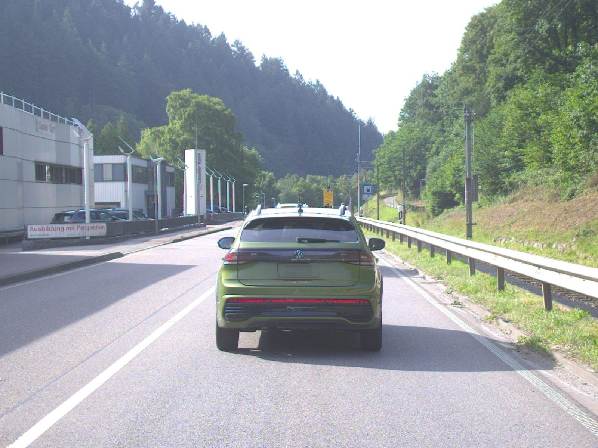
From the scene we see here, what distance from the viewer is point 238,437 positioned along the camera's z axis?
330 inches

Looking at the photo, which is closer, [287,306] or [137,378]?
[137,378]

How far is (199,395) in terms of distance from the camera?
1024 centimetres

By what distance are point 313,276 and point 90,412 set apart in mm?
3433

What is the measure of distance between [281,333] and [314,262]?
32.0 inches

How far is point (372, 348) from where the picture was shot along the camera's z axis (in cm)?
1263

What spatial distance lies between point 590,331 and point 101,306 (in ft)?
26.2

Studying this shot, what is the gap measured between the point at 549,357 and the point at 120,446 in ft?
20.3

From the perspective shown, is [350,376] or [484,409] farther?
[350,376]

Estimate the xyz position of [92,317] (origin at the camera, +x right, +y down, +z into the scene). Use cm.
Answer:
(-277, 124, 1717)

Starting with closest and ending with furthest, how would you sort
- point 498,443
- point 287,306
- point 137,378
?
point 498,443
point 137,378
point 287,306

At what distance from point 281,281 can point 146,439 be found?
3995 millimetres

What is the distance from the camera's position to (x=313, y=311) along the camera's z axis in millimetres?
12057

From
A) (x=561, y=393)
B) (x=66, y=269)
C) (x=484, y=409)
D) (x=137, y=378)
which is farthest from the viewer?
(x=66, y=269)

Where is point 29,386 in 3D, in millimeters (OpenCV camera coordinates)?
(-2242, 1342, 10701)

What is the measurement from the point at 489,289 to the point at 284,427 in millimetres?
12824

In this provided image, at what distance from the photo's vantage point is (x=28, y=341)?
14216 mm

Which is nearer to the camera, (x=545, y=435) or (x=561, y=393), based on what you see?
(x=545, y=435)

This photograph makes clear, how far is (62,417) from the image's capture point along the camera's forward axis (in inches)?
361

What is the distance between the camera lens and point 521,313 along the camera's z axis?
1655 cm

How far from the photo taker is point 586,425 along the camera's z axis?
8.99m

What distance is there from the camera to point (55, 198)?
76362mm

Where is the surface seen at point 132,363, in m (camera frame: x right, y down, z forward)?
(-1.58, 1.32, 12.18)
